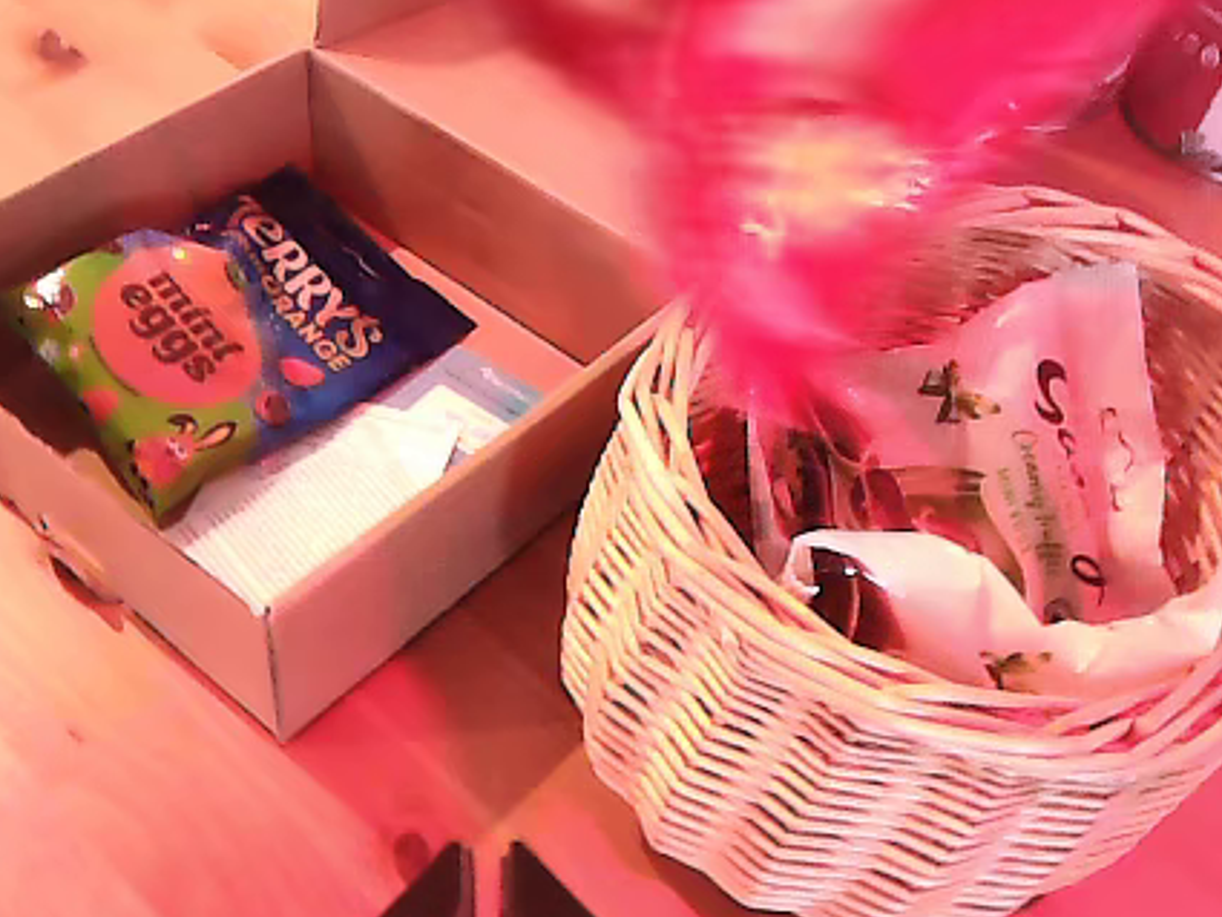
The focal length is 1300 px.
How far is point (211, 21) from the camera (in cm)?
63.2
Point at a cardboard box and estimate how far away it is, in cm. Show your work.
Pixel: (455, 145)
Endpoints: (39, 533), (570, 93)
Apparent size = √((570 − 39)² + (533 − 93)²) = 690 px
Real size ≈ 26.3 cm
Distance = focal length × real size ÷ apparent size = 1300 × 26.3 ÷ 690 = 49.6 cm
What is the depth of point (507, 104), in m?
0.500
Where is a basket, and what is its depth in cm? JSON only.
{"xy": [858, 791], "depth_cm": 29.5}
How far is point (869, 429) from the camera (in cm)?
40.8
